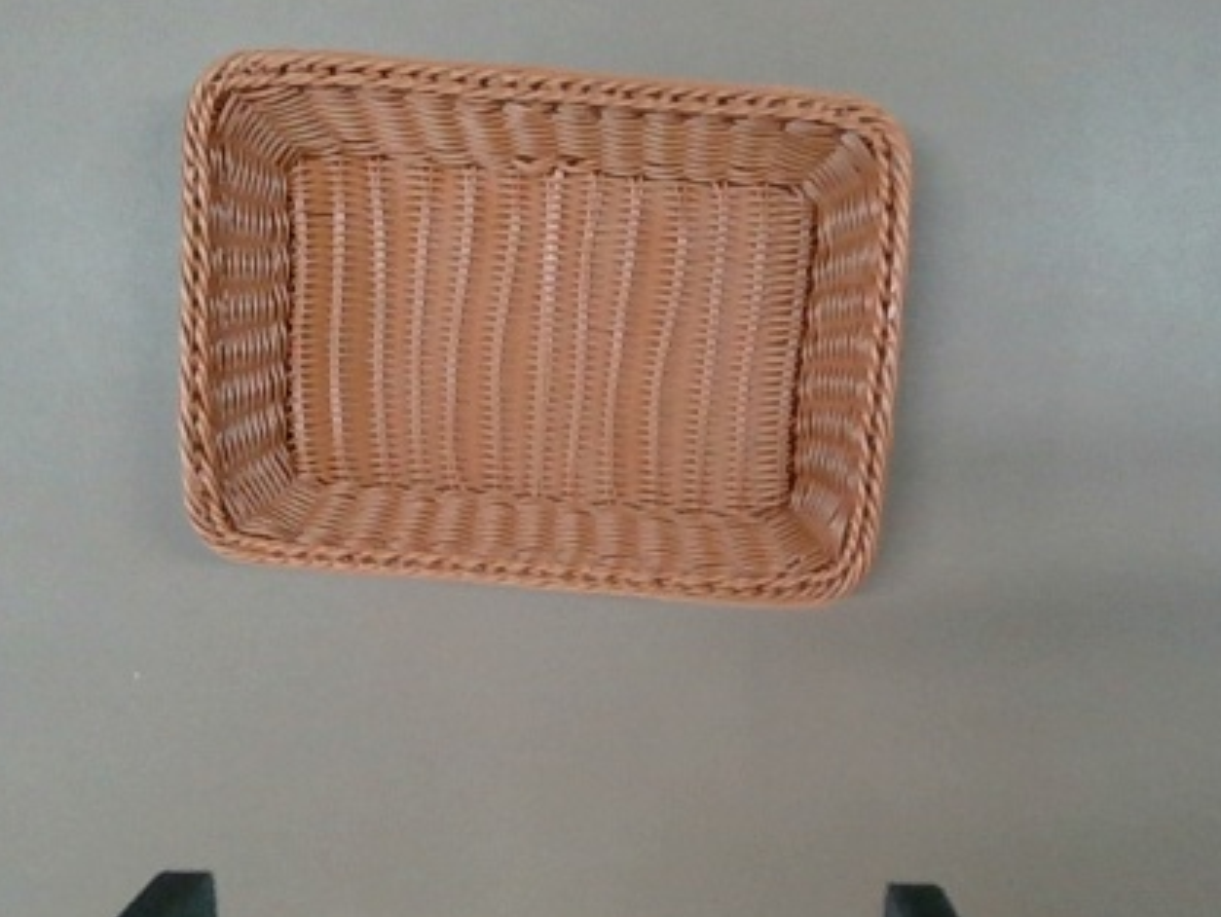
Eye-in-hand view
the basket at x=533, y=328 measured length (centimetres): 34.2
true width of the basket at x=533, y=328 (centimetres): 24.4
